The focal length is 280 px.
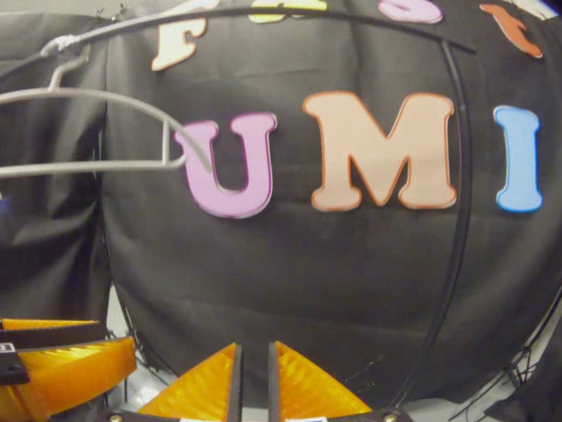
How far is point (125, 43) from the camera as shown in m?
0.766

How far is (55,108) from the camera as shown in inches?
24.55

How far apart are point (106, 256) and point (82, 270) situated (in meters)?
0.119

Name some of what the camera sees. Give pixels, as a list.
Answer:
- hanger (49, 167)

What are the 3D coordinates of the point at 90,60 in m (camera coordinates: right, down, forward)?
(-0.746, -0.738, 0.746)

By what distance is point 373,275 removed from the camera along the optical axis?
0.597 m

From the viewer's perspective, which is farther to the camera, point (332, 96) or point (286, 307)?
point (286, 307)

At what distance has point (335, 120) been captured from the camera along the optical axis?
57.0 cm

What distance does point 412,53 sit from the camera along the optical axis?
1.682 feet

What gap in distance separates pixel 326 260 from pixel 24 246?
80.1cm

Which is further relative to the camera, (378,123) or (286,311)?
(286,311)

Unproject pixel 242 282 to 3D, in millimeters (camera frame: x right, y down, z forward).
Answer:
(-99, 211, 679)

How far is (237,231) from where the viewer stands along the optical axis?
2.207 feet

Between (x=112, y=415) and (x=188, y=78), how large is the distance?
0.858 m

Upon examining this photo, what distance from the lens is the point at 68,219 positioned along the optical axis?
64.2 cm

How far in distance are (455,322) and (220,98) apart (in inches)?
36.32

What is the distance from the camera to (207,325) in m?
0.718

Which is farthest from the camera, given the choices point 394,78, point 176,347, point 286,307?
point 176,347
